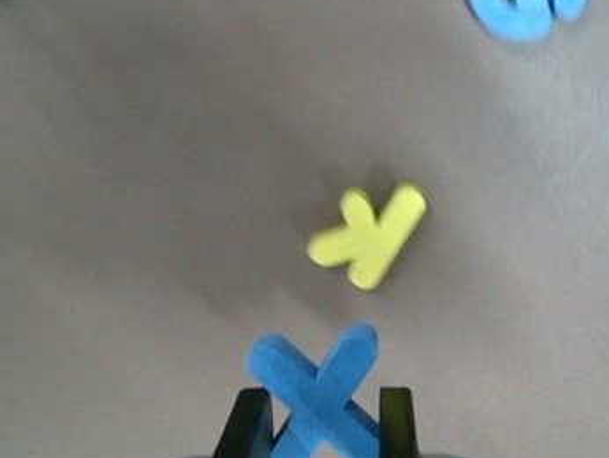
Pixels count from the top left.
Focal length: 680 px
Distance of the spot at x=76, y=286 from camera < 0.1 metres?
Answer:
No.
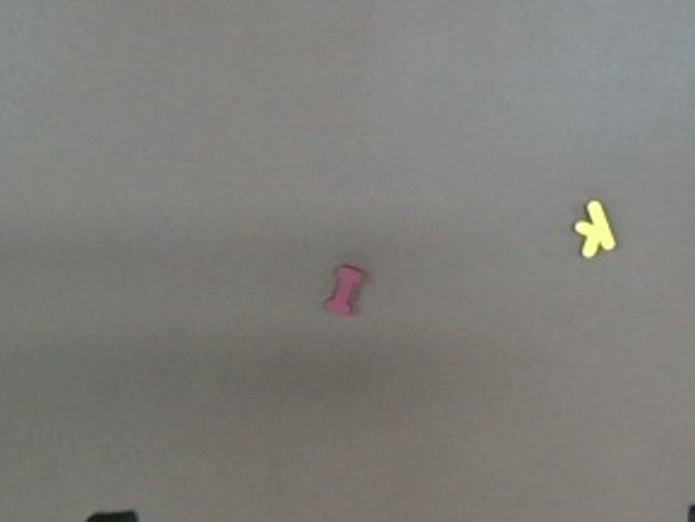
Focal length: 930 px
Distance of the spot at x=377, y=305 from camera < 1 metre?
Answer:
Yes.
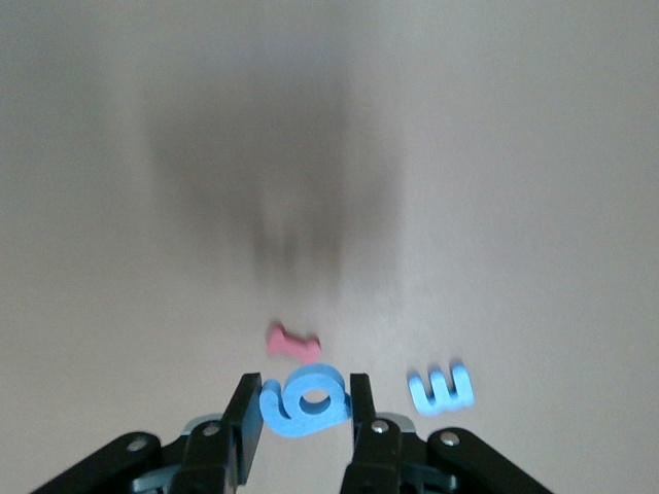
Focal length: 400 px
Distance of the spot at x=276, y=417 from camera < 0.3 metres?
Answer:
Yes.
